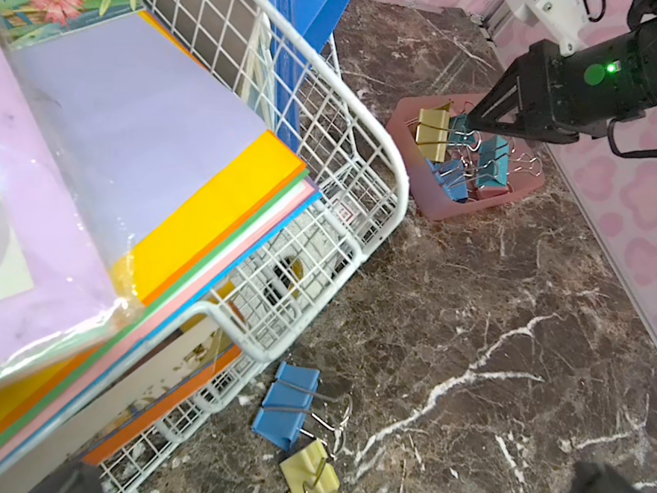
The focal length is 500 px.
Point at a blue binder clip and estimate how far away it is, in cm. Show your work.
Position in the image: (285, 412)
Endpoints: (265, 394), (342, 429)
Size in pixels = sqrt((342 - 265)^2 + (429 - 394)^2) = 85 px
Physical size ≈ 6.5 cm
Distance = focal length * physical size / size in pixels = 500 * 6.5 / 85 = 38.2 cm
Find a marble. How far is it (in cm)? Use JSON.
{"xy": [483, 344], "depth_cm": 48.1}
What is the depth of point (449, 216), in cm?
53.1
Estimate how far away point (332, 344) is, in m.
0.41
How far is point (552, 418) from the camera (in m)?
0.47
